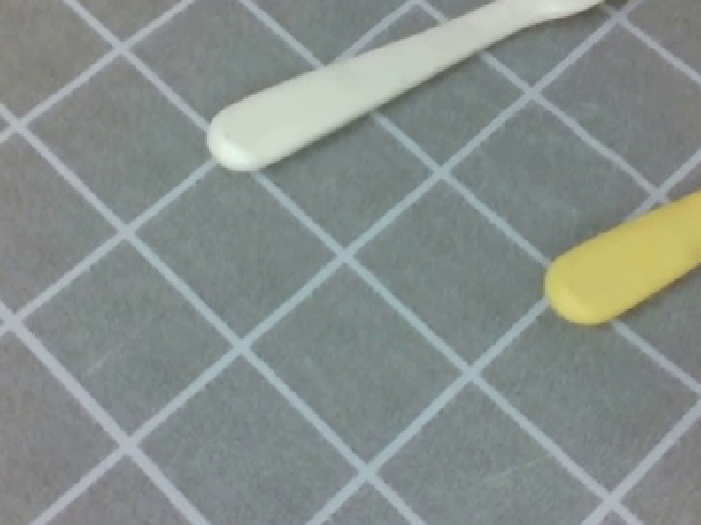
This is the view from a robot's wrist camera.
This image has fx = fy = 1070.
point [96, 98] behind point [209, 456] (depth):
2 inches
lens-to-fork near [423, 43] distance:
13 inches
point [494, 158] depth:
12 inches
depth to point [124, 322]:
11 inches
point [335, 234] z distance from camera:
12 inches
